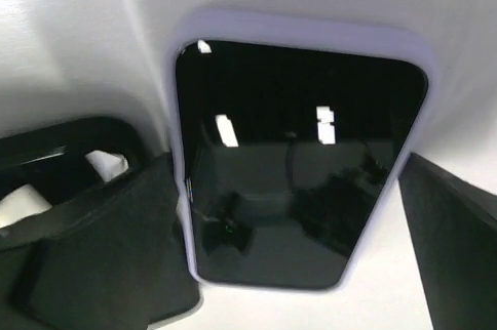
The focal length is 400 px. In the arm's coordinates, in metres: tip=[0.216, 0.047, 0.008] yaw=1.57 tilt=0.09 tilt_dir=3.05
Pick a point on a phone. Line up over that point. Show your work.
Phone: pixel (297, 158)
Spot straight below the gripper: (289, 159)
Gap right in the picture ≈ 0.002 m
Gap up in the picture ≈ 0.019 m
Picture right, in the arm's axes = (cos(yaw), sin(yaw)) = (cos(1.57), sin(1.57)) = (0.001, 1.000)
Picture up, in the arm's axes = (-sin(yaw), cos(yaw)) = (-1.000, 0.001)
Move = gap right × picture right + gap up × picture up = 0.002 × (0.001, 1.000) + 0.019 × (-1.000, 0.001) = (-0.019, 0.002) m
Goal = tip + move = (0.216, 0.047) + (-0.019, 0.002) = (0.197, 0.049) m
Distance to move = √((-0.019)² + 0.002²) = 0.019 m
Lined up to begin with (within 0.02 m)? 0.019 < 0.02, so yes
